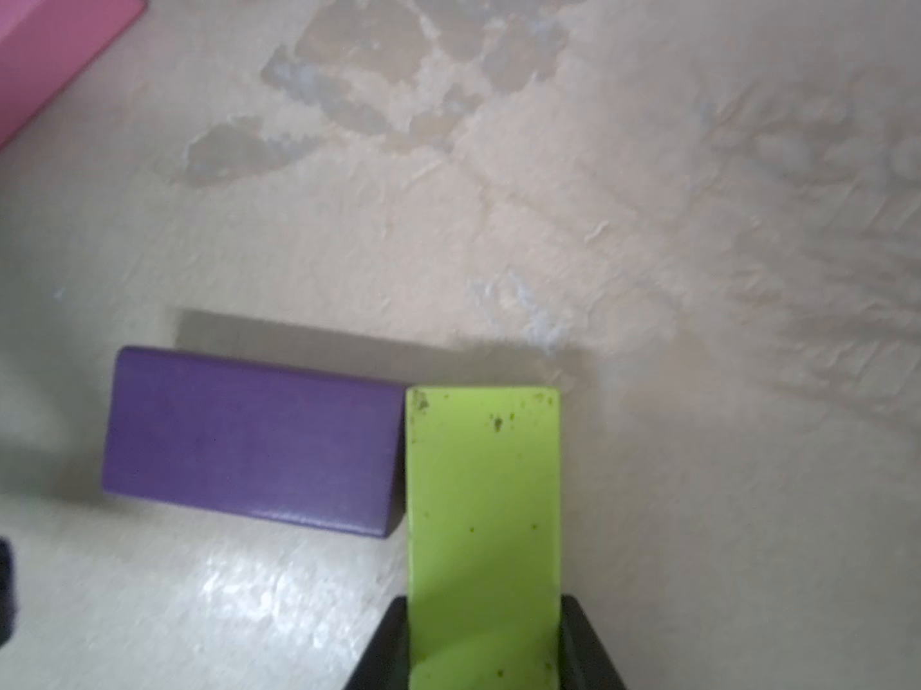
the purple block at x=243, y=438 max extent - 62 millimeters
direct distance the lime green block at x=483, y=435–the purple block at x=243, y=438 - 49 millimeters
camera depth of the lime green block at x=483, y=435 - 87 millimeters
